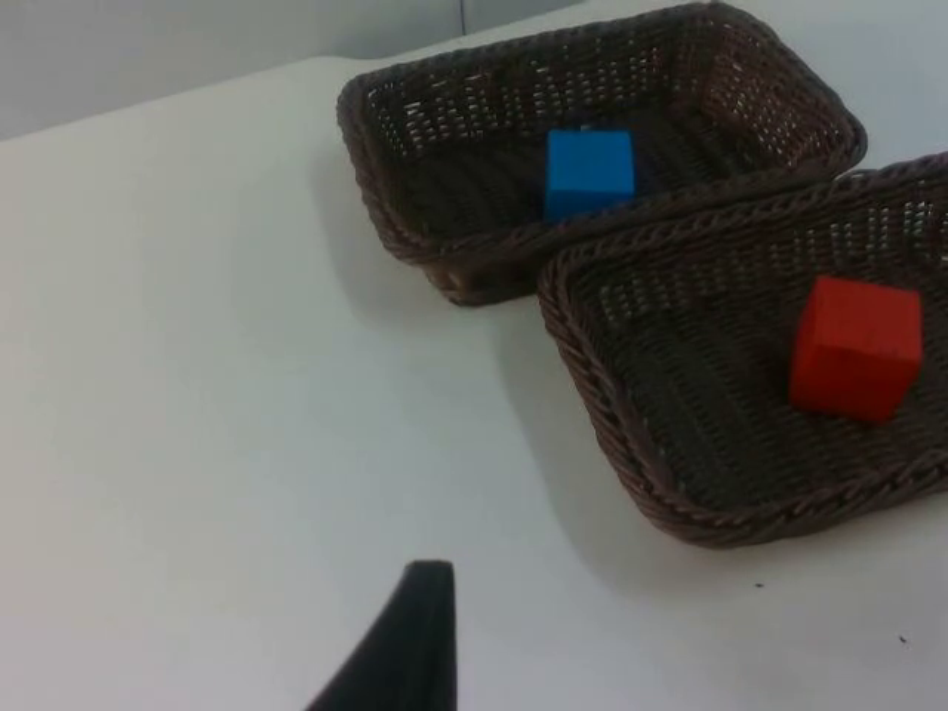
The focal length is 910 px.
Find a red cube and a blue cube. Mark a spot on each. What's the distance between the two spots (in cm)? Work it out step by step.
Red cube: pixel (853, 348), depth ≈ 43.7 cm
Blue cube: pixel (590, 174), depth ≈ 52.8 cm
Gap in the image plane ≈ 15.5 cm
Depth gap = 52.8 − 43.7 = 9.1 cm
Distance = √(gap in the image plane² + depth gap²) = √(15.5² + 9.1²) = 18.0 cm
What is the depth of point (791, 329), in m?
0.512
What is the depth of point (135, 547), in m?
0.456
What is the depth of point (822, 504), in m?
0.396
